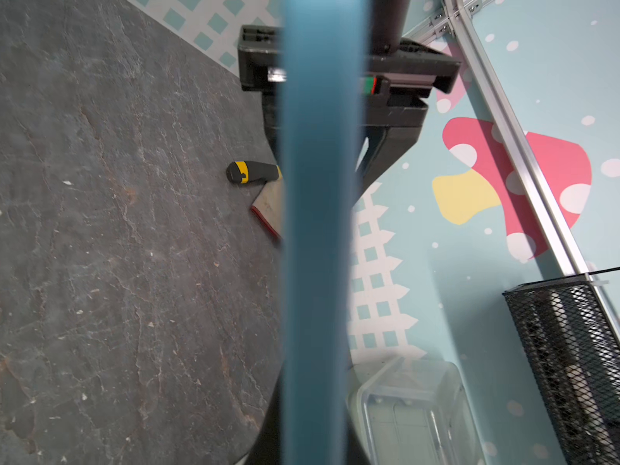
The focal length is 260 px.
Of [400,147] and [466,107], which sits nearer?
[400,147]

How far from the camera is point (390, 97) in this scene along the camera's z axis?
0.431ft

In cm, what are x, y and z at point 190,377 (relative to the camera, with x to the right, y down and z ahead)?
(-14.5, 16.3, 31.4)

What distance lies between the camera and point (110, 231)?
28.8 cm

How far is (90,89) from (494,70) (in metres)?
0.719

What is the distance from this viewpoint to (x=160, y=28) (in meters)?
0.436

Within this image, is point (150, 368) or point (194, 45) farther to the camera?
point (194, 45)

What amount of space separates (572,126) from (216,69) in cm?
67.7

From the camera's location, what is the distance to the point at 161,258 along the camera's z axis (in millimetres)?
325

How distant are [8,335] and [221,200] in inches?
10.78

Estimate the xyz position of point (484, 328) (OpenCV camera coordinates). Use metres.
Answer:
(0.336, 0.172, 0.509)

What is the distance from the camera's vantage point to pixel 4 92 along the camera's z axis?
0.820ft

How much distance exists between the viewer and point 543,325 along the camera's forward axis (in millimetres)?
332

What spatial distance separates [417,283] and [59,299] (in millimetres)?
587

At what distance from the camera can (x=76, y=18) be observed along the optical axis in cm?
32.7

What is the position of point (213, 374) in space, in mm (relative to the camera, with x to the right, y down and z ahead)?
(-125, 172, 337)

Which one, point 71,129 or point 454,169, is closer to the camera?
point 71,129

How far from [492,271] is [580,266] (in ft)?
0.396

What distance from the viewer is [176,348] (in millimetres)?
311

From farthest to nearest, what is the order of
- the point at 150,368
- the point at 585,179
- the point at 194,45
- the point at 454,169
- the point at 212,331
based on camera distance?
the point at 454,169 > the point at 194,45 > the point at 585,179 > the point at 212,331 > the point at 150,368

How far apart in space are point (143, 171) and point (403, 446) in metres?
0.494

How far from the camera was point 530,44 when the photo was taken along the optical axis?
52.1 centimetres

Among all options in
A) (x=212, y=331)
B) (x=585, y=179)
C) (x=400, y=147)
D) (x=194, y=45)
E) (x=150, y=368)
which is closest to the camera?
(x=400, y=147)
